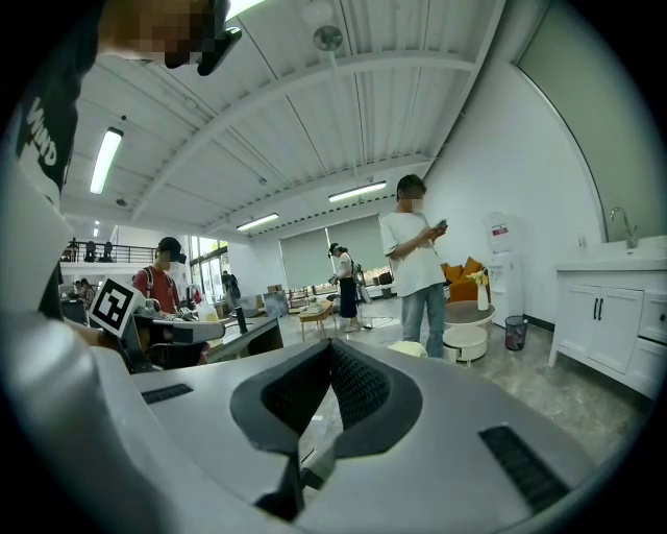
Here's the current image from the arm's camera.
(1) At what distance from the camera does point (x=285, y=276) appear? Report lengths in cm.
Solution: 469.7 cm
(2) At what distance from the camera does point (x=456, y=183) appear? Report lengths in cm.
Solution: 197.7 cm
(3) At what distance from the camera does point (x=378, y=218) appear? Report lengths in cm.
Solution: 428.4 cm
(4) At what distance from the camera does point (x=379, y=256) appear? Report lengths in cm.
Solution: 435.0 cm
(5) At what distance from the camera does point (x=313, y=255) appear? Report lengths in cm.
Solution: 456.6 cm
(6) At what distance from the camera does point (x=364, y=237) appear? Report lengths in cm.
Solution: 438.9 cm
